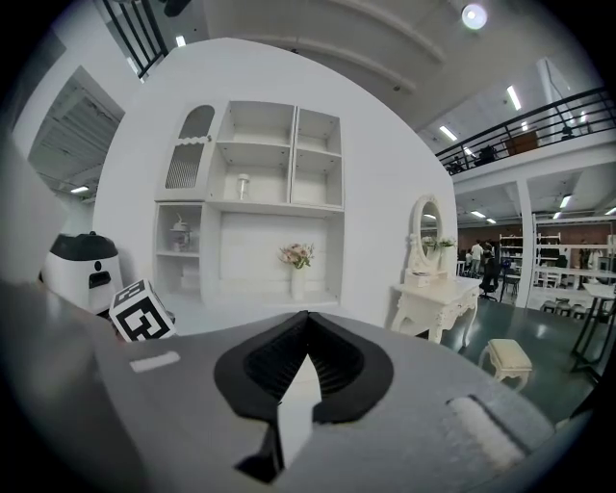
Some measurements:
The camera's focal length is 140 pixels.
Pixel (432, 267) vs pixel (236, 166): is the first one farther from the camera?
Yes.
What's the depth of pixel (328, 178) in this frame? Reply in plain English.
It's about 35.1 inches away.
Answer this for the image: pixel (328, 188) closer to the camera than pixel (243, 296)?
No.
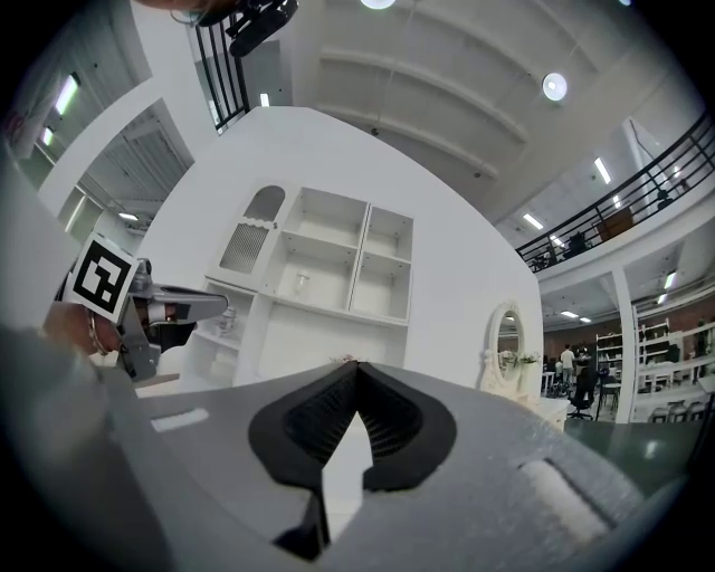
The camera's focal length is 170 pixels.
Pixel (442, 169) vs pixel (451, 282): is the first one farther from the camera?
Yes.
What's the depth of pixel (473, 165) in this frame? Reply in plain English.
It's about 135.4 inches away.
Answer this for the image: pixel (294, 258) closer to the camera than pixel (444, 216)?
Yes.
